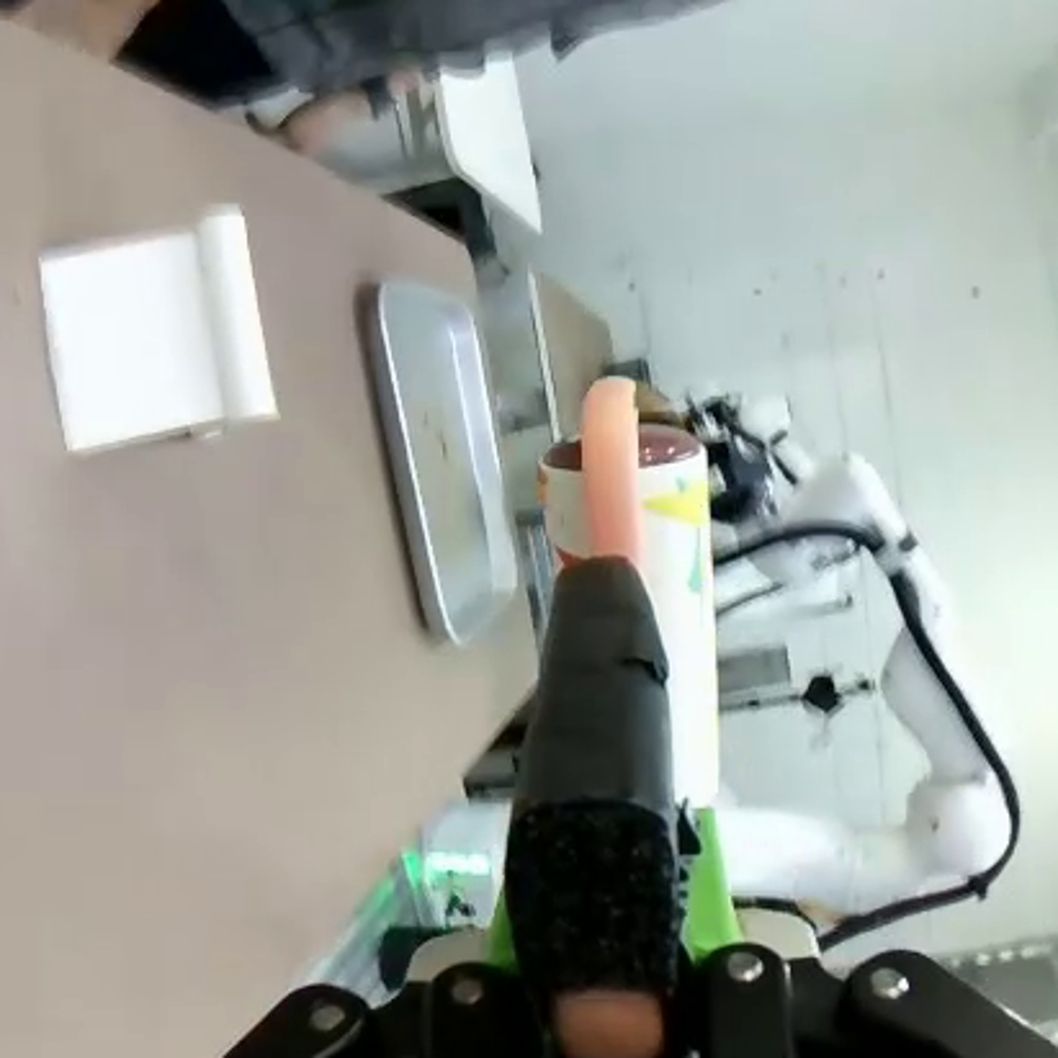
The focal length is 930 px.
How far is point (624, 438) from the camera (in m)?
0.174
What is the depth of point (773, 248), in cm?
360.5
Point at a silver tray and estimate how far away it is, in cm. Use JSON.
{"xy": [428, 361], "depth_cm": 99.5}
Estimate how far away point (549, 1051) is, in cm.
10.1
